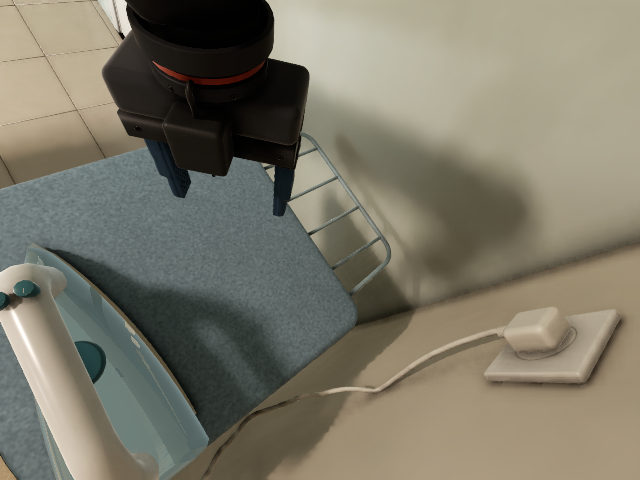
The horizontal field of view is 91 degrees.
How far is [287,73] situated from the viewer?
19.1 centimetres

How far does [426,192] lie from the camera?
0.545 meters

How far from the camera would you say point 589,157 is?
35.2 cm

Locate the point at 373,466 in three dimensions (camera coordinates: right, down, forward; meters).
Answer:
(0.047, 0.197, 0.275)

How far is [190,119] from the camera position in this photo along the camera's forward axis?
17.2 cm

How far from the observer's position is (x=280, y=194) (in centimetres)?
26.5

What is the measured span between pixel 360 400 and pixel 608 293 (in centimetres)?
30.1

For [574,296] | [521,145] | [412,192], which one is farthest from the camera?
[412,192]

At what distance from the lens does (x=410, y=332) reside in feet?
1.852

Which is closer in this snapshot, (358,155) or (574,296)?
(574,296)

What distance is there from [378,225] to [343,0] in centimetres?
40.3

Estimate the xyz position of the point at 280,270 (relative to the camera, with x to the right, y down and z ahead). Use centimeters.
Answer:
(-5.6, 4.3, 44.6)

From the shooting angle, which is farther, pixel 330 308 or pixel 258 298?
pixel 330 308

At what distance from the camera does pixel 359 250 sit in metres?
0.528

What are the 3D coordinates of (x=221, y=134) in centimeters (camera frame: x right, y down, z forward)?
(-5.4, -5.8, 17.3)

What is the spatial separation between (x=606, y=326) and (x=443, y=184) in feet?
1.023

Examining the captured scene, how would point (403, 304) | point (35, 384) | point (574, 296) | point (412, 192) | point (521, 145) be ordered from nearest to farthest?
1. point (35, 384)
2. point (574, 296)
3. point (521, 145)
4. point (412, 192)
5. point (403, 304)

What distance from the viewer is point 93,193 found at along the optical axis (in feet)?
1.306

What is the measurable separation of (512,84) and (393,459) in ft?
1.387

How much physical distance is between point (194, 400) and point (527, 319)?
348 mm

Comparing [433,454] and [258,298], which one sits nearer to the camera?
[433,454]

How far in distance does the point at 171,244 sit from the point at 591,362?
1.420 ft

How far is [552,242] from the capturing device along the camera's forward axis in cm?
42.2
